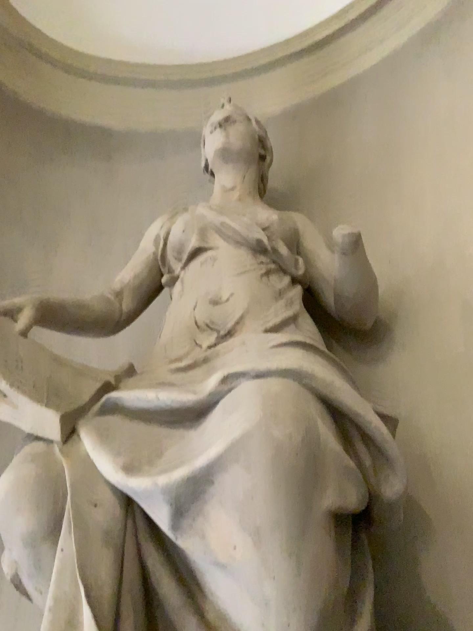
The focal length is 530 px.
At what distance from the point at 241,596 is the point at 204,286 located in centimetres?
121

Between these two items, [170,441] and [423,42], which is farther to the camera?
[423,42]

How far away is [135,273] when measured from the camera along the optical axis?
2373 mm

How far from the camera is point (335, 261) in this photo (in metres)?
2.10

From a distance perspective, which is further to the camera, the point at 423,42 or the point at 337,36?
the point at 337,36

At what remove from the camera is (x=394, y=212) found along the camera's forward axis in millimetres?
2693

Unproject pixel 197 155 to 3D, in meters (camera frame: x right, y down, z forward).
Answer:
(-0.28, -1.10, 3.66)

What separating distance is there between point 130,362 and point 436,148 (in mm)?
1856

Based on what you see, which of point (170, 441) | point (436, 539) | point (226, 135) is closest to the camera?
point (170, 441)

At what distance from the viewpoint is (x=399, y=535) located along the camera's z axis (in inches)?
80.7

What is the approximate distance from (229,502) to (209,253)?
1.29 meters

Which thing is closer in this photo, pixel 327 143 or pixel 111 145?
pixel 327 143

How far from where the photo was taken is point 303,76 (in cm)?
359

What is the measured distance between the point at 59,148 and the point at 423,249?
93.8 inches

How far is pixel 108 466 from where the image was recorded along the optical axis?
3.93ft

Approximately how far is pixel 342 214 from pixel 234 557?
2204 mm

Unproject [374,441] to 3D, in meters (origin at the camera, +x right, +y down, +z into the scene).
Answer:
(0.35, 0.32, 1.33)

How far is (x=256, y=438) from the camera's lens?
108 cm

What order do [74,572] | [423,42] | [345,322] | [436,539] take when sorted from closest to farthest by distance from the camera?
1. [74,572]
2. [436,539]
3. [345,322]
4. [423,42]

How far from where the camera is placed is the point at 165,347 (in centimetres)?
199

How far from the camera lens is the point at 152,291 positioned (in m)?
2.43

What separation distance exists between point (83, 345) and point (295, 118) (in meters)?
2.10

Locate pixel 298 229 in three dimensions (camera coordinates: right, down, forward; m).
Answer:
(0.28, -0.39, 2.41)
